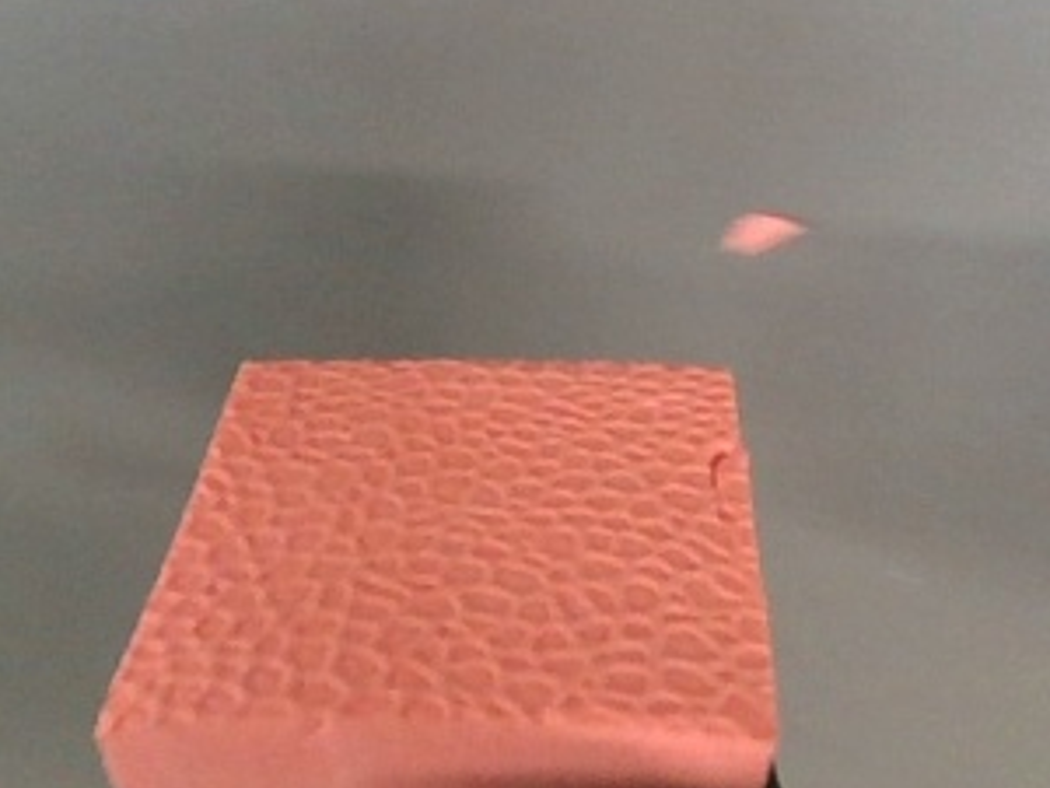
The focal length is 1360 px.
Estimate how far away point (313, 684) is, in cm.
12.0
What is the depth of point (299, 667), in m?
0.122
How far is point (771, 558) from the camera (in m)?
0.295
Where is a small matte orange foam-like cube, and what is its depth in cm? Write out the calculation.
Location: (442, 698)
Endpoints: (103, 717), (771, 717)
Span in pixels = 771 − 103 = 668 px
Actual span ≈ 5.9 cm
Depth = focal length × actual span / span in pixels = 1360 × 5.9 / 668 = 12.0 cm
